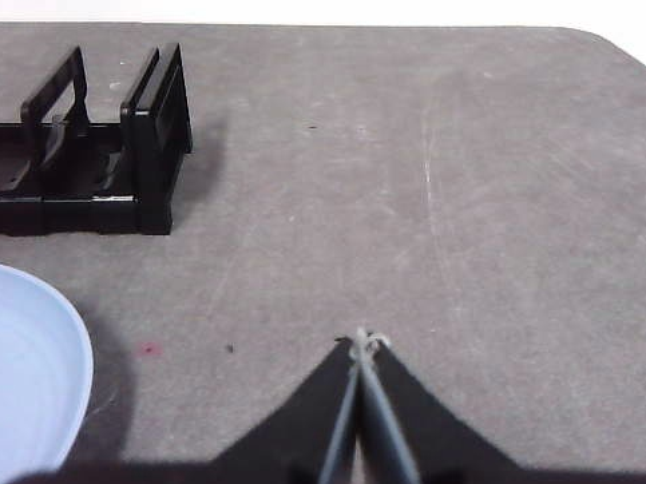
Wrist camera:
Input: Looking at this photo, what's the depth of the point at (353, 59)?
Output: About 0.631 m.
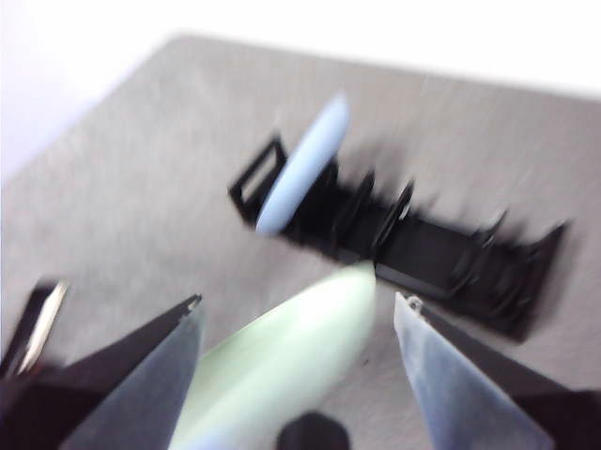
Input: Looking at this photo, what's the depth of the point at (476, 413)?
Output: About 0.088 m.
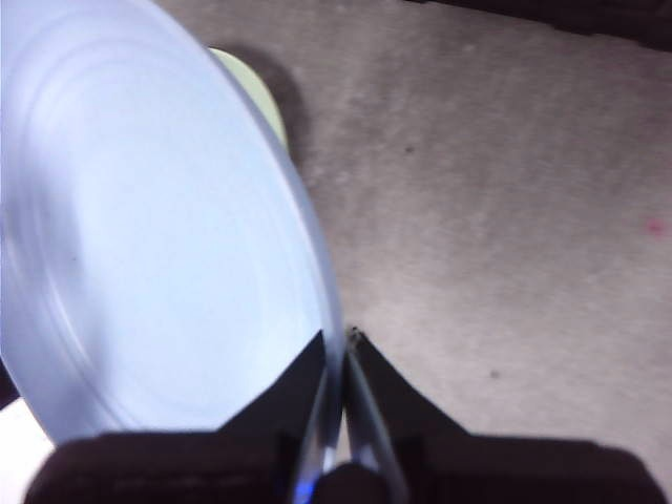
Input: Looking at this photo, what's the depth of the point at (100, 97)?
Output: About 0.162 m.
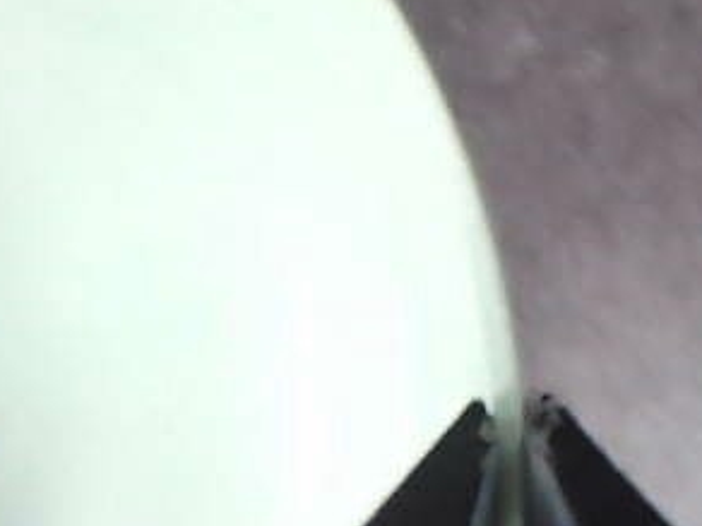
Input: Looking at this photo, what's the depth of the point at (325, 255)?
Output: About 0.168 m.
